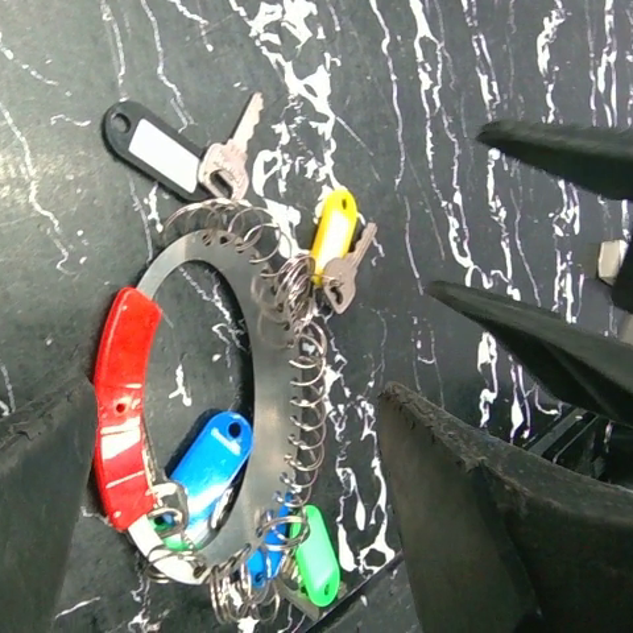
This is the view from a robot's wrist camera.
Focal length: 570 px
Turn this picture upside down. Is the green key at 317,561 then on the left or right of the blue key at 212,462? left
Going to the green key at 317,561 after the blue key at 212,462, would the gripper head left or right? right
